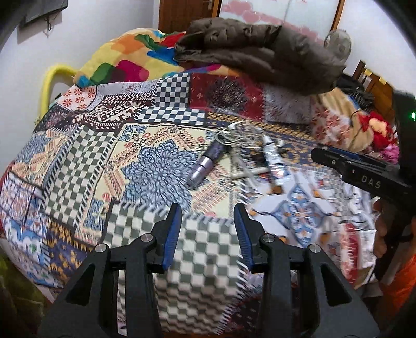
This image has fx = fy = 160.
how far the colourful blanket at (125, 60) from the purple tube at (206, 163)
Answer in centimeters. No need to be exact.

around 51 cm

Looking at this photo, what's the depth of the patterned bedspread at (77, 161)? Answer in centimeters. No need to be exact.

around 23 cm

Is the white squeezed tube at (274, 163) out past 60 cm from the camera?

no

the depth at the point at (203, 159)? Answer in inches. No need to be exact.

around 9 in

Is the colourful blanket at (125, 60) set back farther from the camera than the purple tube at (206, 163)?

yes

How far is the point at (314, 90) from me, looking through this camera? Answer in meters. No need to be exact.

around 0.33 m

